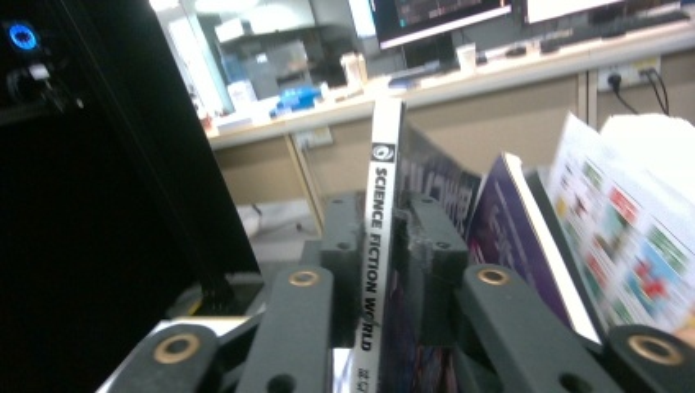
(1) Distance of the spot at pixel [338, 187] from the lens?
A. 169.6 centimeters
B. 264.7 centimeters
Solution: A.
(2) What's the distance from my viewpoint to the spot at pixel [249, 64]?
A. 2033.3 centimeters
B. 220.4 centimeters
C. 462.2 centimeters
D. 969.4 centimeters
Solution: C.
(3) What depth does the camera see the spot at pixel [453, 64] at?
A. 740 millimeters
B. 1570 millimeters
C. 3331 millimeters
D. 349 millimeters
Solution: B.
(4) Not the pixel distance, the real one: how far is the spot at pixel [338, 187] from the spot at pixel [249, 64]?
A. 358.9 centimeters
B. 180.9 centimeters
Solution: A.
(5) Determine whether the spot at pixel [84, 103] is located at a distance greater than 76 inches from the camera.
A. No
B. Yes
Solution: A.
